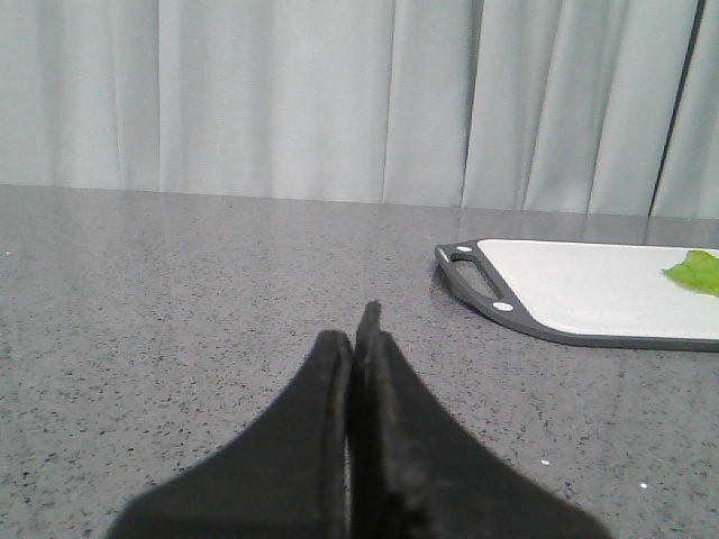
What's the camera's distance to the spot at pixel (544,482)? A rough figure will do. 26 cm from the camera.
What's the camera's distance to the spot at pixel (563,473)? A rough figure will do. 26 cm from the camera.
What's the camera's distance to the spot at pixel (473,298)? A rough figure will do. 44 cm from the camera.
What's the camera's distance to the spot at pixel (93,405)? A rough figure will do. 29 cm from the camera.
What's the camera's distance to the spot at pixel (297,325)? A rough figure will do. 40 cm from the camera.
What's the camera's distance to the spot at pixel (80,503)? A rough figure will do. 23 cm from the camera.
